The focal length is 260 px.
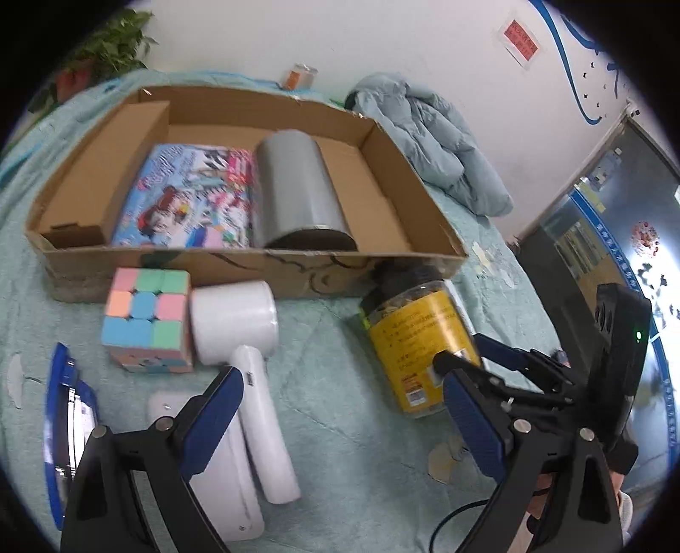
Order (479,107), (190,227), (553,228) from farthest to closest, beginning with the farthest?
1. (553,228)
2. (479,107)
3. (190,227)

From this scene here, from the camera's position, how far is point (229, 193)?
0.724 ft

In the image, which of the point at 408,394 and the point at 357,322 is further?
the point at 357,322

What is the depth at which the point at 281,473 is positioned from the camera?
0.128m

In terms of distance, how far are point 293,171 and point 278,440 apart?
20.6cm

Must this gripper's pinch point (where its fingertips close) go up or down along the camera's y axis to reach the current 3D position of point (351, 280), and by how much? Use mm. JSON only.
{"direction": "up", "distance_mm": 47}

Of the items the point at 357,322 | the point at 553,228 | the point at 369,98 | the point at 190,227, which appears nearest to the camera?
the point at 190,227

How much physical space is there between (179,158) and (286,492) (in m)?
0.316

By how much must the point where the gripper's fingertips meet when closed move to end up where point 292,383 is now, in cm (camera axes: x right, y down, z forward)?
(-3.8, 3.4, 6.1)

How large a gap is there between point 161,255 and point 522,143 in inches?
67.67

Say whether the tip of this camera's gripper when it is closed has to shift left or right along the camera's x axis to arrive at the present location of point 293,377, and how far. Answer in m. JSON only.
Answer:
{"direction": "left", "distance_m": 0.037}

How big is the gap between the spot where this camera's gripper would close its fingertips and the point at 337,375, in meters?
0.086

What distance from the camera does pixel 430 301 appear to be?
0.191 metres

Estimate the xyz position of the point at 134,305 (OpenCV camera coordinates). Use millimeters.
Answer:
(-124, 7, 121)

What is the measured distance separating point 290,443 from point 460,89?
4.160ft

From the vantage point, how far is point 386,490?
0.165m

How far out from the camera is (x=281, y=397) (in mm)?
181

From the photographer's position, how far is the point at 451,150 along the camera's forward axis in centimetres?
49.9

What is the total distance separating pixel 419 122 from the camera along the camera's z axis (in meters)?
0.467

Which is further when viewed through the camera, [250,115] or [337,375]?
[250,115]

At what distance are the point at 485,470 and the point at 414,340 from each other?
0.128m

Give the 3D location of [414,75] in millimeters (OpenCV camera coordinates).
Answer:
(277, -830, 706)

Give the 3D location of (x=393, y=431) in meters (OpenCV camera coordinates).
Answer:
(0.044, 0.117, 0.199)

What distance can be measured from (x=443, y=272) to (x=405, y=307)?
0.103 m

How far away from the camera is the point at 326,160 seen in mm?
383

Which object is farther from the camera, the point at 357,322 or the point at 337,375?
the point at 357,322

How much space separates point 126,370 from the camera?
136 mm
